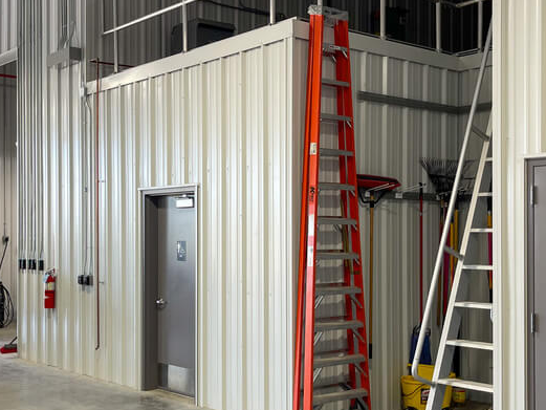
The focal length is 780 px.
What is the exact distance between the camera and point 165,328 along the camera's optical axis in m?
9.21

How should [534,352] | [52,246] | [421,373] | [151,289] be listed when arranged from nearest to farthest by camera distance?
1. [534,352]
2. [421,373]
3. [151,289]
4. [52,246]

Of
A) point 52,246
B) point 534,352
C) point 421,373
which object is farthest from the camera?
point 52,246

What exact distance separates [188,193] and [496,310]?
4061 mm

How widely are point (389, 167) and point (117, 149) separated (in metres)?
3.56

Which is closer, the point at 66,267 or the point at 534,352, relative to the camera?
the point at 534,352

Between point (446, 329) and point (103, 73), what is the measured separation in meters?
6.19

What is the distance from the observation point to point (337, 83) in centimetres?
765

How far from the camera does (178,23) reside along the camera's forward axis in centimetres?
1088

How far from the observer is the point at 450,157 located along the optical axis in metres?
8.90

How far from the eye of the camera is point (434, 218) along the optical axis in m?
8.74

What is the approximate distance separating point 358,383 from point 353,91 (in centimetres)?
293

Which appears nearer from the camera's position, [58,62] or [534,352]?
[534,352]

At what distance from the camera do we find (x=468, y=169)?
28.9 ft

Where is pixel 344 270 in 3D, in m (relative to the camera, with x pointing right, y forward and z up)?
(0.71, 7.85, -0.66)

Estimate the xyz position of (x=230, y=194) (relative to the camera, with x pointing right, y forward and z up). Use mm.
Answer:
(-453, 8129, 107)

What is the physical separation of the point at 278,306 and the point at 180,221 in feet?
6.58

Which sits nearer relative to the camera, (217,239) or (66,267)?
(217,239)

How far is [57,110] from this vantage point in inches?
433

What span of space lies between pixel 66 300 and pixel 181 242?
264 cm

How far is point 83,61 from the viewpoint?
10.4 meters

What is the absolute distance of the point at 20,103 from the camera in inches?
469

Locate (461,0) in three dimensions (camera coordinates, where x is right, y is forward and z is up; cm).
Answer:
(338, 1435, 367)
